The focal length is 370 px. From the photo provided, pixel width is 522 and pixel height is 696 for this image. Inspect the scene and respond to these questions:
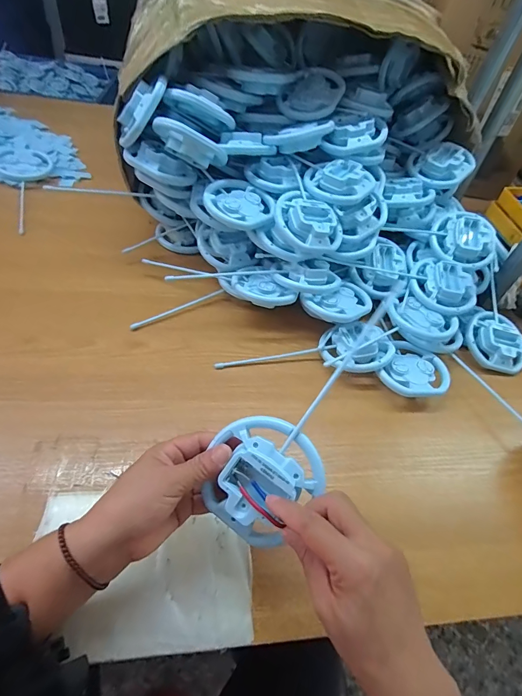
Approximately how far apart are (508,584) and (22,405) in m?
0.556

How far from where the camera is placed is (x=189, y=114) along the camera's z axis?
1.728ft

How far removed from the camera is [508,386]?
0.578m

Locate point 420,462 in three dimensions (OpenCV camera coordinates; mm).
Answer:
(196, 140, 457)

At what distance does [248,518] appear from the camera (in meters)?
0.300

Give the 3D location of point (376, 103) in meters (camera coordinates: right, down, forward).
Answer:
(0.185, -0.392, 0.597)

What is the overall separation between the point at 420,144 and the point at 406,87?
9.6cm

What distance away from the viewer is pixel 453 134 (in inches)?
25.82

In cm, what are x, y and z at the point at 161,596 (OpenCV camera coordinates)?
(-8.9, 22.3, 33.4)

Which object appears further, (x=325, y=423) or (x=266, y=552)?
(x=325, y=423)

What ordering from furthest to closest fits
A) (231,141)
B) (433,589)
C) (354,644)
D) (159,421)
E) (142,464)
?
1. (231,141)
2. (159,421)
3. (433,589)
4. (142,464)
5. (354,644)

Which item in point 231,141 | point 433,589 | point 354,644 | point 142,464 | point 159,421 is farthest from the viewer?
point 231,141

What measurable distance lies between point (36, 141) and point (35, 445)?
0.790 m

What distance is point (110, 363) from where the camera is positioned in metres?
0.491

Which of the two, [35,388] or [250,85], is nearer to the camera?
[35,388]

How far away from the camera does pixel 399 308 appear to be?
0.556 m

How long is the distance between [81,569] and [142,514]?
55mm

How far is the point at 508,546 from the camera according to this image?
1.274 ft

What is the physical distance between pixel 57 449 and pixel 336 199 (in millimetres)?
481

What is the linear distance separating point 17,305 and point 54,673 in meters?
0.518

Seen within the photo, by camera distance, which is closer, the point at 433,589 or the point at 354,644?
the point at 354,644

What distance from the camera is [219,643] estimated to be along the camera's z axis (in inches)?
12.43

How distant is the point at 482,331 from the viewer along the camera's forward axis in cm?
57.3
